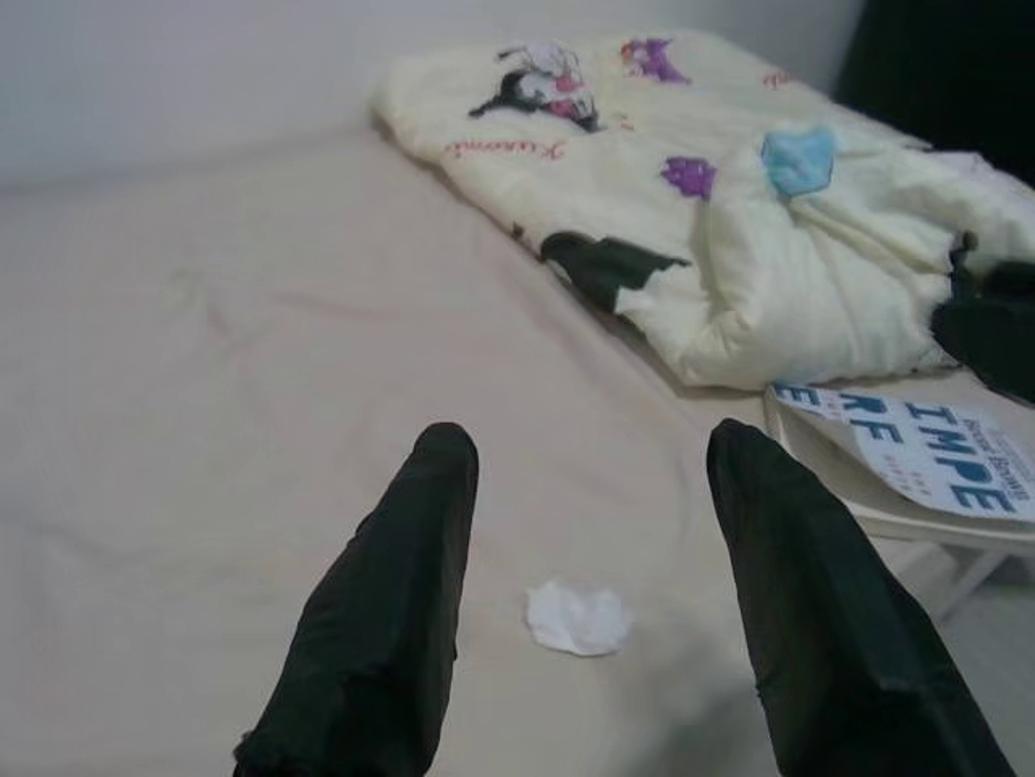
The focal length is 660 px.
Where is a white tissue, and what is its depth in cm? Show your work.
Pixel: (576, 615)
Opposite edges: (526, 611), (632, 627)
Size in the image = √((632 − 526)² + (627 − 611)²) = 107 px
True size ≈ 7.4 cm
Depth = focal length × true size / size in the image = 660 × 7.4 / 107 = 45.6 cm
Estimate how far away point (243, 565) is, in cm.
46.3
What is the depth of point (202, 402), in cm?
57.0
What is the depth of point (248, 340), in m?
0.63
